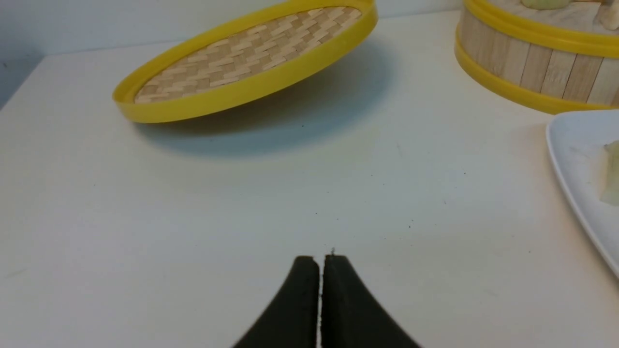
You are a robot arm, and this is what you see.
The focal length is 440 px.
Q1. How far back from the lens is point (396,34)?
1. 0.52 metres 2. 0.31 metres 3. 0.19 metres
A1. 1.

Q2. For this photo, is point (109,141) or point (392,313) closer to the camera?
1. point (109,141) 2. point (392,313)
A2. 2.

Q3. Which is farther away in this picture, point (253,285) or point (511,101)?
1. point (511,101) 2. point (253,285)
A3. 1.

Q4. please estimate depth for point (603,221)
1. 0.07 metres 2. 0.18 metres 3. 0.11 metres 4. 0.29 metres
A4. 4.

Q5. How far off is point (8,248) from whoever took this picture?
1. 0.49 metres 2. 0.20 metres 3. 0.31 metres 4. 0.77 metres
A5. 3.

